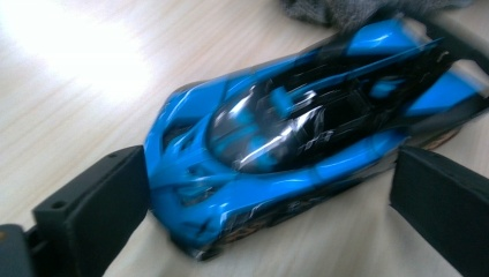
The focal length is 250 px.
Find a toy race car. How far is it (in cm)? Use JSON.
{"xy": [272, 135], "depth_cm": 9.4}
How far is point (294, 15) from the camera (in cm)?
17.2
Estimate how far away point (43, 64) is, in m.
0.164
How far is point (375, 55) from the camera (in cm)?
10.7
